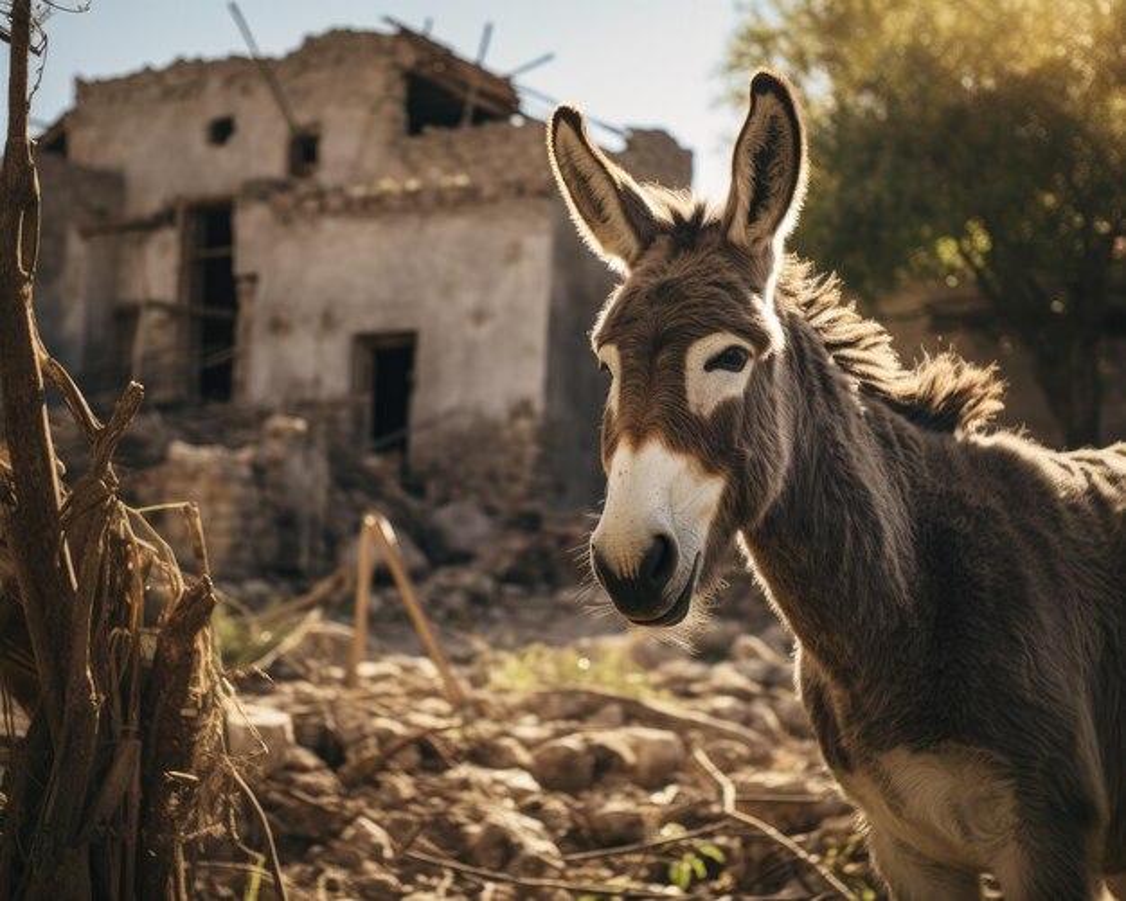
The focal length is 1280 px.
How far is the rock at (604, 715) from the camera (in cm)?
715.6
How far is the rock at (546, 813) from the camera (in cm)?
543.6
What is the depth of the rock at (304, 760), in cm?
547.3
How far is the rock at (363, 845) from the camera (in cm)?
480.9
